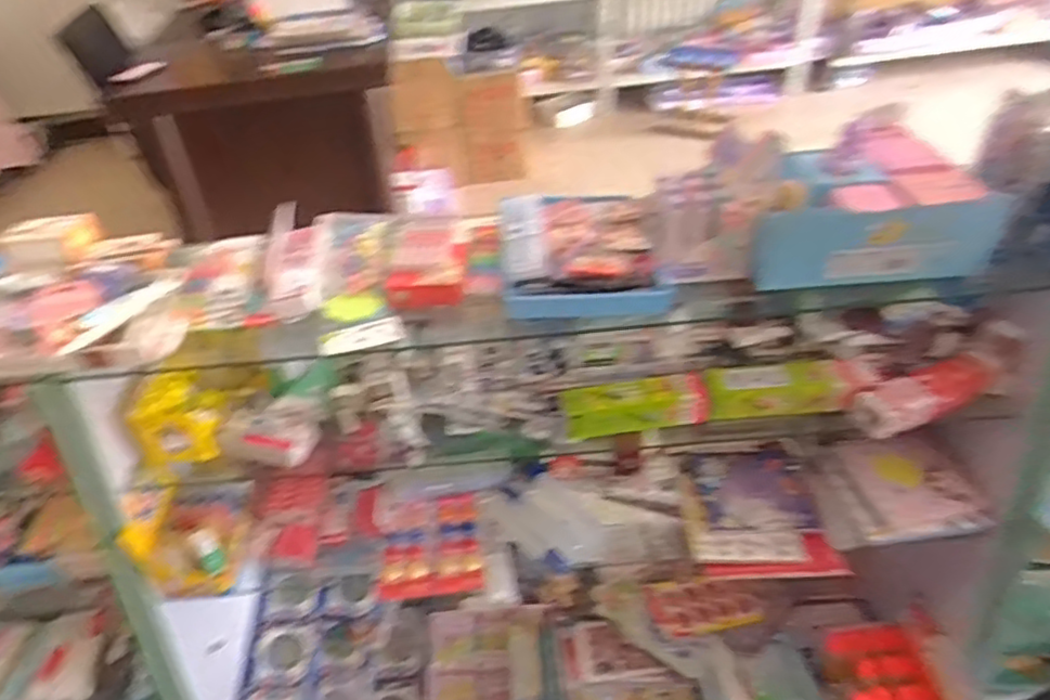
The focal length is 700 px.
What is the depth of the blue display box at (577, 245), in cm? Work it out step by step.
Endpoints: (504, 288), (676, 288)
Real span ≈ 21.8 cm
Span in the image = 676 - 504 = 172 px
Depth = focal length × real span / span in the image = 700 × 21.8 / 172 = 88.7 cm
